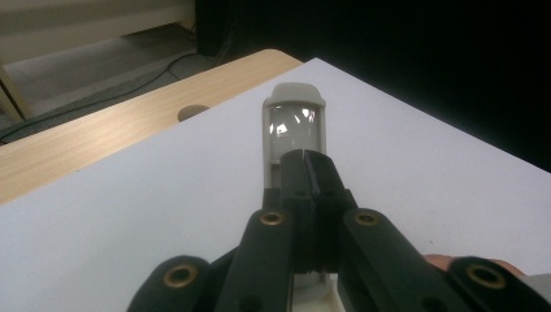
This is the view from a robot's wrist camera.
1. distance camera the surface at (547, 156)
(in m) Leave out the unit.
0.64
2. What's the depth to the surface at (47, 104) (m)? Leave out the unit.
1.32
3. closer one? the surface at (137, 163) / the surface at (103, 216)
surface at (103, 216)
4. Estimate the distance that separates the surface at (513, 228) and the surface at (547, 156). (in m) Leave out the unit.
0.51
